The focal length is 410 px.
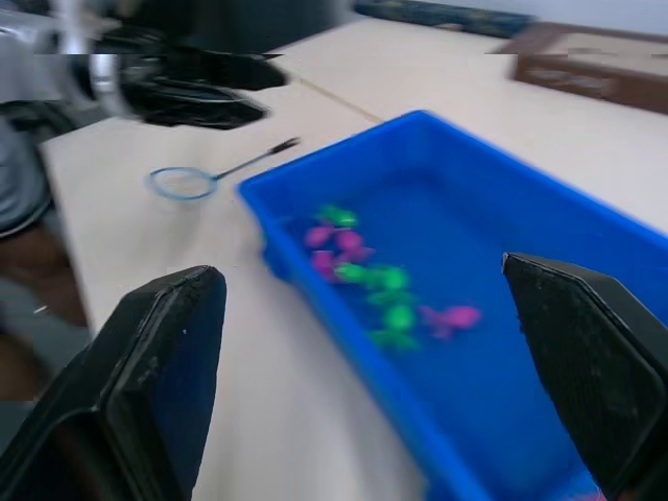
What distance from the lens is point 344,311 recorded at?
0.23m

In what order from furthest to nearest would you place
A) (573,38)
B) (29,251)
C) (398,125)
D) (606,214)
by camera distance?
(29,251)
(573,38)
(398,125)
(606,214)

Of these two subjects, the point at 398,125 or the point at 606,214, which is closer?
the point at 606,214

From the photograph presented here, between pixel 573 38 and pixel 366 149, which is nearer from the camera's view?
pixel 366 149

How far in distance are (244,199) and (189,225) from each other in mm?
147

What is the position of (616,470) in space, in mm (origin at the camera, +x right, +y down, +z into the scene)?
(44, 35, 63)

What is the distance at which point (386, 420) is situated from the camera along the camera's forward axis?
0.828 ft

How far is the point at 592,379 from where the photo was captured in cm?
6.7

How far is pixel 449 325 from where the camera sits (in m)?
0.27

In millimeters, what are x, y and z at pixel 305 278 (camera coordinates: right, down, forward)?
(-17, 19, 246)

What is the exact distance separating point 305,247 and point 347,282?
52 mm

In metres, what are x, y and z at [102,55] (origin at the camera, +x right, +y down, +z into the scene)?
(-0.160, -0.133, 0.280)

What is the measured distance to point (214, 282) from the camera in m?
0.09

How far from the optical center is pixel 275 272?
0.34m

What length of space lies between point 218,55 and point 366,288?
0.696 feet

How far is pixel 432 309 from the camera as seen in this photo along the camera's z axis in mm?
284

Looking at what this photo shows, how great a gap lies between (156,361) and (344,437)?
0.22 metres

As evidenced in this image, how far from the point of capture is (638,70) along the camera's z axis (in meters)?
0.49

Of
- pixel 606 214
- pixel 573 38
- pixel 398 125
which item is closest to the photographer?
pixel 606 214

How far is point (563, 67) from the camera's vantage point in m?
0.55

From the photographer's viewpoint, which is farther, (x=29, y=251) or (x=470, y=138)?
(x=29, y=251)

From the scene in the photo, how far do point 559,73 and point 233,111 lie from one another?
1.568 ft
